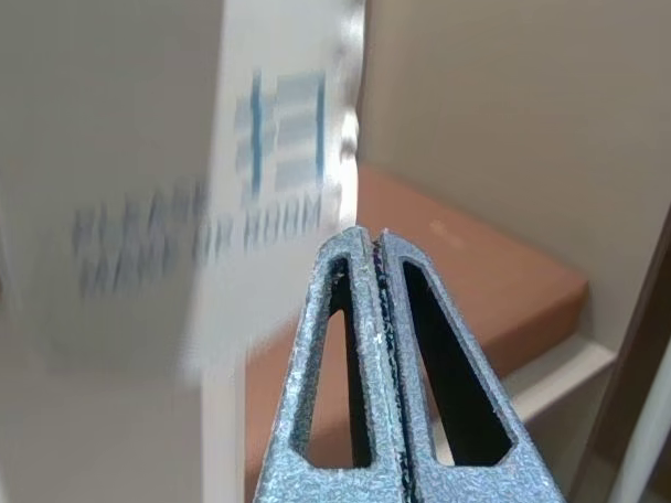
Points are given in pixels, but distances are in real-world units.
Based on this photo, what's the distance between point <12, 36> and point <219, 25>? -> About 1.6 inches
Based on this photo, what's the distance between point <466, 220> and point <597, 4>? -> About 12.1 inches
Based on this photo, what's the distance between point <36, 498> and point <590, 150>? -> About 29.7 inches
How far is point <590, 150> from where the picture was taken? -> About 33.4 inches
i need the depth for point <219, 25> -> About 5.9 inches
